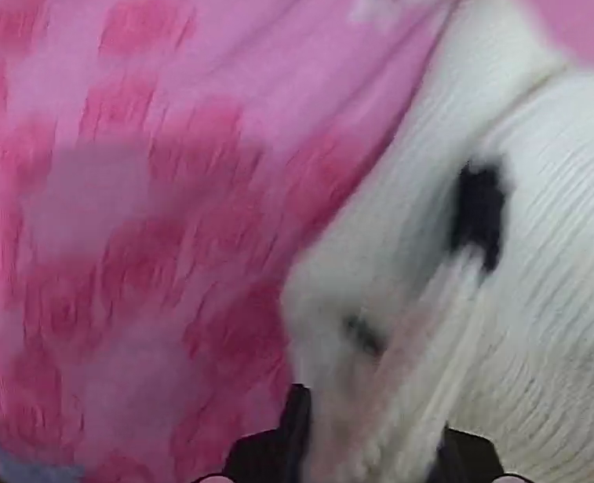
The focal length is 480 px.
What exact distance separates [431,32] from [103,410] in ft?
0.69

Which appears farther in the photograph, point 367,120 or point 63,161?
point 367,120

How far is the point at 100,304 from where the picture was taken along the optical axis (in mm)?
151

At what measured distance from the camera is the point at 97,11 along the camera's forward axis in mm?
176

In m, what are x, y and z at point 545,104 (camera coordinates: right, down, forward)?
(0.112, -0.065, 0.194)

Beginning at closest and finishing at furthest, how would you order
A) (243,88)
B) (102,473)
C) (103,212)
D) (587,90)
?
(102,473) → (103,212) → (243,88) → (587,90)

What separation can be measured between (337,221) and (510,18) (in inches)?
5.83

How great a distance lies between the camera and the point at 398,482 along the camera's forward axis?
0.09 metres

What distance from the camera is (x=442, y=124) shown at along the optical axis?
0.594 ft

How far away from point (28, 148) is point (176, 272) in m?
0.08

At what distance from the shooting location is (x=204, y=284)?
159mm

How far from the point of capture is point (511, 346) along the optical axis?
0.17 meters

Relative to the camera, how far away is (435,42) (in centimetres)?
20.7

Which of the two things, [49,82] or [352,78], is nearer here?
[49,82]

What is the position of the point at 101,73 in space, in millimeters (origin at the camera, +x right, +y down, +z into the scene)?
(-78, -66, 171)

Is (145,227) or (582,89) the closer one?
(145,227)

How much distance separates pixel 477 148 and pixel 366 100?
0.162 feet

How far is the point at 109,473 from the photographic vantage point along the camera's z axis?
0.14 metres

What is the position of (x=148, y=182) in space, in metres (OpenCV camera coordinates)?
(-0.053, -0.021, 0.165)

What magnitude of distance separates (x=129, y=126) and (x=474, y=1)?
0.17 m

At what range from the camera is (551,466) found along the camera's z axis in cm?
16.0

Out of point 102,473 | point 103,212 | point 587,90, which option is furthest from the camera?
point 587,90

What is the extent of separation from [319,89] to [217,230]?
0.07 m
